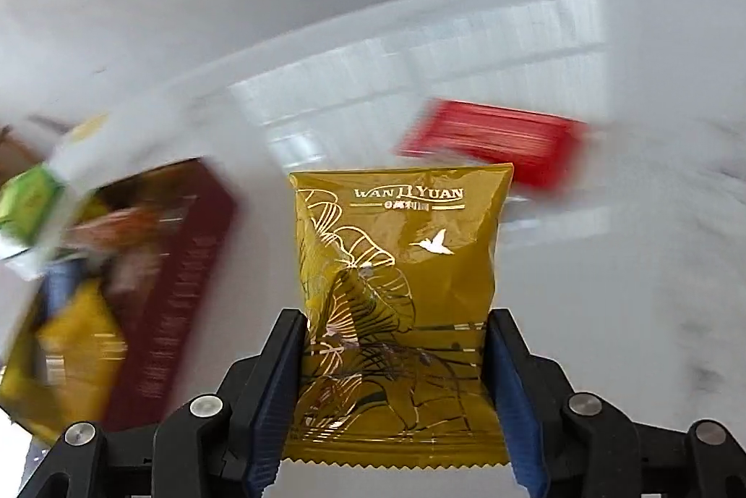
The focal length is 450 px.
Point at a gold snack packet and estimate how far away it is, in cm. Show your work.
Pixel: (397, 279)
Opposite edges: (306, 314), (487, 316)
Apparent size = sqrt((487 - 306)^2 + (316 - 314)^2) = 181 px
True size ≈ 4.4 cm
Distance = focal length * true size / apparent size = 450 * 4.4 / 181 = 10.9 cm
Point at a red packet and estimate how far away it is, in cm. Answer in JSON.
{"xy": [499, 142], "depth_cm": 25.7}
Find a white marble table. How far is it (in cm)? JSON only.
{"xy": [723, 221], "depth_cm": 18.4}
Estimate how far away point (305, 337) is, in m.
0.10
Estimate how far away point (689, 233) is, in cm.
18.9
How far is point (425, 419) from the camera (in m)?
0.09
